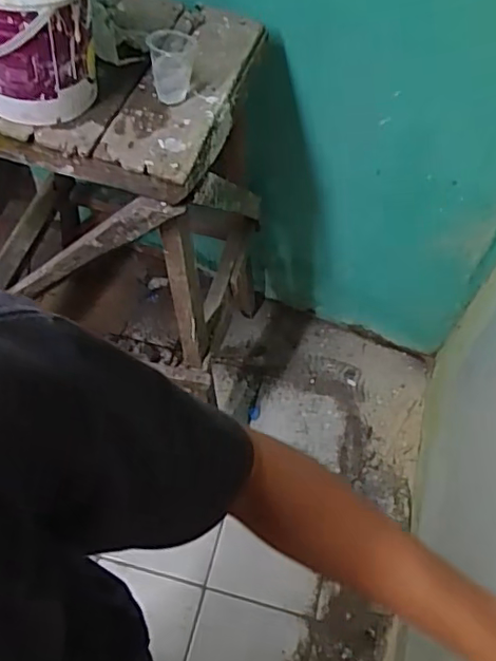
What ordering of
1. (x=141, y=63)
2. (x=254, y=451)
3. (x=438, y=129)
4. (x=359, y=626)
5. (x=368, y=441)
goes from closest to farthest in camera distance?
(x=254, y=451)
(x=141, y=63)
(x=438, y=129)
(x=359, y=626)
(x=368, y=441)

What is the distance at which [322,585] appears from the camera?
1475 millimetres

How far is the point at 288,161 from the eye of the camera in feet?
4.830

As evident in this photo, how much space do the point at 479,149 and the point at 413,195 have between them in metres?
0.189

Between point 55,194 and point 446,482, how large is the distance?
119.0 cm

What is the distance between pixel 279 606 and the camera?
146.2 centimetres

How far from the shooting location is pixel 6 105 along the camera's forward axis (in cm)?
88.1

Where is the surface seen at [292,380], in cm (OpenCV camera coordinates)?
(13.3, 14.9, 179.9)

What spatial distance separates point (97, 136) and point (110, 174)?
5.8cm

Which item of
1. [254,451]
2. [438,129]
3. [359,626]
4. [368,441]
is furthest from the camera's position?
[368,441]

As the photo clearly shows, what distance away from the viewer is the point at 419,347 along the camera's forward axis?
1790mm

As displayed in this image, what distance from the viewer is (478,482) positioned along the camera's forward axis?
1303mm

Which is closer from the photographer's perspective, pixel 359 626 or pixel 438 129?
pixel 438 129

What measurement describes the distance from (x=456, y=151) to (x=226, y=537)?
104.6 cm

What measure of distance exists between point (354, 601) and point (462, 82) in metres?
1.183

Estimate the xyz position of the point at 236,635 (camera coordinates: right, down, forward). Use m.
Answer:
(-0.026, 0.726, 1.442)

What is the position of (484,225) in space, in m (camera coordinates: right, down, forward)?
(0.538, -0.238, 1.383)

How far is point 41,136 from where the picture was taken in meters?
0.895

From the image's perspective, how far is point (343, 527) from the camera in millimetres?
445

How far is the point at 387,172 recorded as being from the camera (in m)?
1.400

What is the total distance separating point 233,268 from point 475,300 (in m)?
0.616

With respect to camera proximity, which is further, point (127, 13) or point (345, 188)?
point (345, 188)
